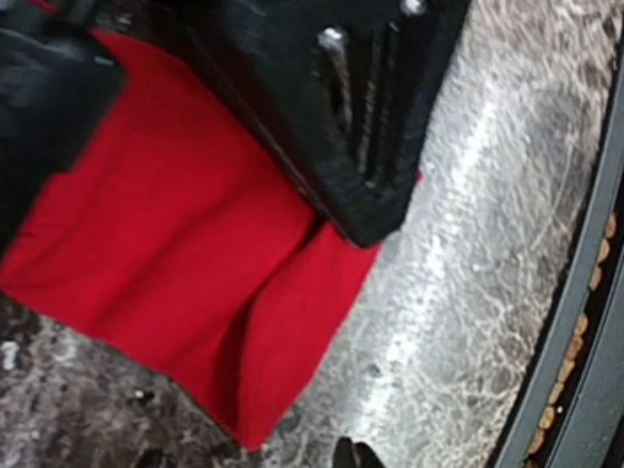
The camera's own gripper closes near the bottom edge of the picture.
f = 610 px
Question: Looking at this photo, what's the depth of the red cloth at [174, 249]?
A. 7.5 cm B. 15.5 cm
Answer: B

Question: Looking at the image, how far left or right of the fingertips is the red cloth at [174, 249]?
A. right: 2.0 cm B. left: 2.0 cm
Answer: B

